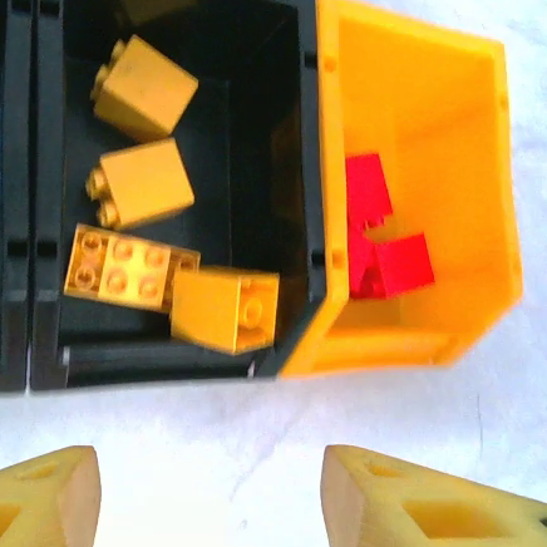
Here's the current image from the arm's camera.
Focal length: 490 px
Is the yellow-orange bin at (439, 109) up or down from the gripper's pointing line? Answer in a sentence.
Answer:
Move up.
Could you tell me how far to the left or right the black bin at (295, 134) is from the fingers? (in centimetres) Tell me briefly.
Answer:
Around 4.0 cm right.
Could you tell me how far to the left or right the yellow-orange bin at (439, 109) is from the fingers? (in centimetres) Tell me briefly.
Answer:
Around 14.1 cm right.
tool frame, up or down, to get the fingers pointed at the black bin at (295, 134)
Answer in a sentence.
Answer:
You'd move up.
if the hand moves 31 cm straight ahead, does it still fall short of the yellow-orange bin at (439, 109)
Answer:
no
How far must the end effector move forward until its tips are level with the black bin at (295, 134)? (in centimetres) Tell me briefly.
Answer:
16.0 cm.
